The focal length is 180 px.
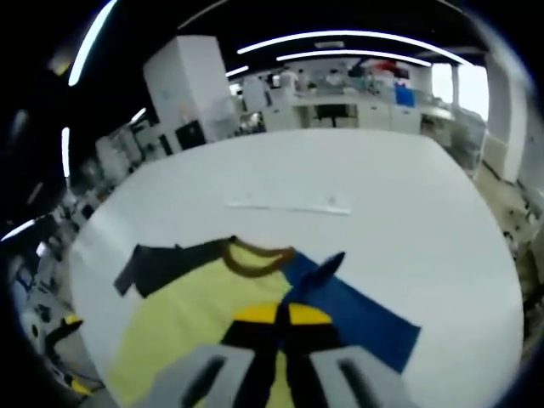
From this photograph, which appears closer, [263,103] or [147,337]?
[147,337]

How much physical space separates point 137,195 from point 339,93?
3.284 m

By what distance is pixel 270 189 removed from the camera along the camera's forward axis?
44.9 cm

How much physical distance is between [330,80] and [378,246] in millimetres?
5942

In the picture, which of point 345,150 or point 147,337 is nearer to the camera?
point 147,337

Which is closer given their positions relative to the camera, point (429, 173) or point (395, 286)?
point (395, 286)

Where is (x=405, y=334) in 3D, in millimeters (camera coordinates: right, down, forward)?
(150, 135, 139)

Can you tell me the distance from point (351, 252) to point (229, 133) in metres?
2.987

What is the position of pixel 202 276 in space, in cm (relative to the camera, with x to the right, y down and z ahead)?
(-13.3, 9.9, 28.2)

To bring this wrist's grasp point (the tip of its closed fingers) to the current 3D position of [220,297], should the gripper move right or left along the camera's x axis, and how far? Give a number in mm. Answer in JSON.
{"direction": "left", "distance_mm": 101}

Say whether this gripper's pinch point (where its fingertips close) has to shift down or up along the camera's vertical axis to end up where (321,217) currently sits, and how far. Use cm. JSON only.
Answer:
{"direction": "up", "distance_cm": 6.1}

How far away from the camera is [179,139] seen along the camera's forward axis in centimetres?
219.3

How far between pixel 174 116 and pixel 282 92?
174.2 cm

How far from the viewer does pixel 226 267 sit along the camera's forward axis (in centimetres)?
28.9

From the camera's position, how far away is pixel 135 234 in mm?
451

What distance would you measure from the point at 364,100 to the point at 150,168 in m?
2.364

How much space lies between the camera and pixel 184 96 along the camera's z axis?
74.33 inches

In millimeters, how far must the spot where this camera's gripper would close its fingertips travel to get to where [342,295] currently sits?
115

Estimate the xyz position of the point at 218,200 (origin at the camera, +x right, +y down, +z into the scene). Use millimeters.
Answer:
(-163, -55, 466)

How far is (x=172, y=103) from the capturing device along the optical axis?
6.479 feet

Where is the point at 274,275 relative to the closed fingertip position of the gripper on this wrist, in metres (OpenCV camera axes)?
(-0.018, 0.028, 0.131)

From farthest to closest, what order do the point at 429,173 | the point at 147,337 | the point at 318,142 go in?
the point at 318,142 → the point at 429,173 → the point at 147,337

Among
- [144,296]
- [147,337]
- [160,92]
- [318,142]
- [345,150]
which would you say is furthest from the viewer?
[160,92]

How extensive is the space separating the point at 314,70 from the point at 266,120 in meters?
4.696

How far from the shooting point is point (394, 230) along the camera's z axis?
274mm

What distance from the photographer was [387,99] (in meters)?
1.714

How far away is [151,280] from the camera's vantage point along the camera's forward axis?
11.33 inches
